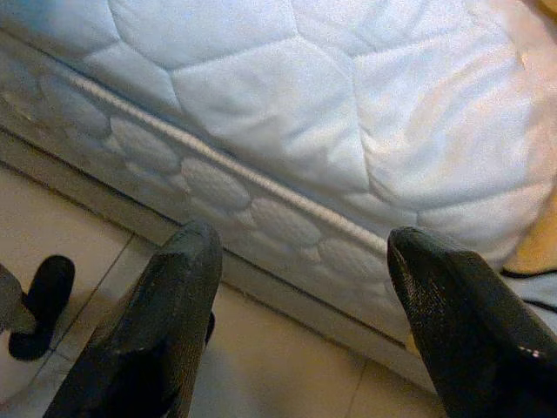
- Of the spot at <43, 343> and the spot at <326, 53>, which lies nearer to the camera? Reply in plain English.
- The spot at <326, 53> is closest.
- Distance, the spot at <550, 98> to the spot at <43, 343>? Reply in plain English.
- 76.5cm
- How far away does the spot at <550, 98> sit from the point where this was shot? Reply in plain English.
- Its depth is about 21.1cm.
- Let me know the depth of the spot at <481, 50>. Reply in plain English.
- The depth is 21.8cm.
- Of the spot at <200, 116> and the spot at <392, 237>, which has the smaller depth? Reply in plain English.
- I'd say the spot at <392, 237>.
